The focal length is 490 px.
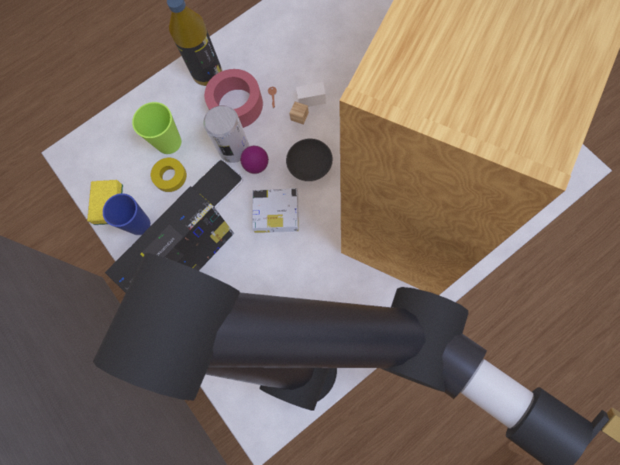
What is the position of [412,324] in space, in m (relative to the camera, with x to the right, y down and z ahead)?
(0.117, 0.105, 0.559)

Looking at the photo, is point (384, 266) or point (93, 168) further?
point (93, 168)

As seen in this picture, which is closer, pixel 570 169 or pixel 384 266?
pixel 570 169

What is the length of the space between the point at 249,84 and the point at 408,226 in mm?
542

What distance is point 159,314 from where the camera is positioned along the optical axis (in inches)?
15.47

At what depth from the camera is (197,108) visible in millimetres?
1056

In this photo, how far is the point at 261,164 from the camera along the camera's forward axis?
0.96 metres

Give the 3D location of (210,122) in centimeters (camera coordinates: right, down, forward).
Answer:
(-18.4, -20.3, 90.6)

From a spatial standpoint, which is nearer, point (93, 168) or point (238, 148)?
point (238, 148)

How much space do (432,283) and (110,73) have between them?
64.80 inches

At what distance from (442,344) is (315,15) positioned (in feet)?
2.73

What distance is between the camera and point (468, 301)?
1.59 m

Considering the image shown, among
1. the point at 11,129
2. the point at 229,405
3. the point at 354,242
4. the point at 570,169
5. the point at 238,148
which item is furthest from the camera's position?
the point at 11,129

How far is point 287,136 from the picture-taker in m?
1.02

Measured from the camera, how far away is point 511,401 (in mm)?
545

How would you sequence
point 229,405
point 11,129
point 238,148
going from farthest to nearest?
point 11,129, point 238,148, point 229,405

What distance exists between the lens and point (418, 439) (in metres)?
1.49

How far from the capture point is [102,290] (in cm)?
159.7

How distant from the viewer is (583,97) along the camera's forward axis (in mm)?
408

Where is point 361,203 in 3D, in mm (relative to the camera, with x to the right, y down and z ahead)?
(67, -38, 633)

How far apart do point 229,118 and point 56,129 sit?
1.28 metres

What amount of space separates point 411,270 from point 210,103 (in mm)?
531

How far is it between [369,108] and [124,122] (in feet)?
2.61
